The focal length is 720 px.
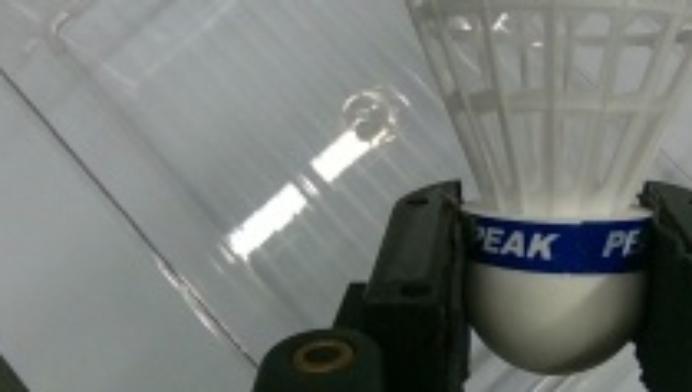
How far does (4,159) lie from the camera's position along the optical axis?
32.8 cm

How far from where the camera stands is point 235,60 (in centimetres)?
31.6

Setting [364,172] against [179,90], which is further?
[179,90]

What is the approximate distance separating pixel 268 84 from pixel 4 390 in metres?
0.868

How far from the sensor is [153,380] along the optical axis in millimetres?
296

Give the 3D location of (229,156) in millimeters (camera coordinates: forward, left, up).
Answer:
(309, 46, 16)

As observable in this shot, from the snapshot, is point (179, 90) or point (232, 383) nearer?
point (232, 383)

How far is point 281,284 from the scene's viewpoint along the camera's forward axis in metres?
0.293

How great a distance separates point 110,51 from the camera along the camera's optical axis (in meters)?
0.329

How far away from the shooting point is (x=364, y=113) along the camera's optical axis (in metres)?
0.300

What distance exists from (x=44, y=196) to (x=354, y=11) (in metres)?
0.148

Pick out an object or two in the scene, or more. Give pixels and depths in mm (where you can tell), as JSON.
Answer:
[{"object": "shuttlecock", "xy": [561, 74]}, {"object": "tray", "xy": [196, 74], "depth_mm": 319}]

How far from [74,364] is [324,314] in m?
0.101

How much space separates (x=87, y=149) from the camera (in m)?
0.322

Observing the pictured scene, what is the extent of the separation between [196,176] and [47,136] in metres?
0.066

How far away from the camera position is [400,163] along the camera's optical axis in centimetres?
29.2

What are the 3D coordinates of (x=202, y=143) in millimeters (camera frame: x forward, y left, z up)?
(312, 57, 21)
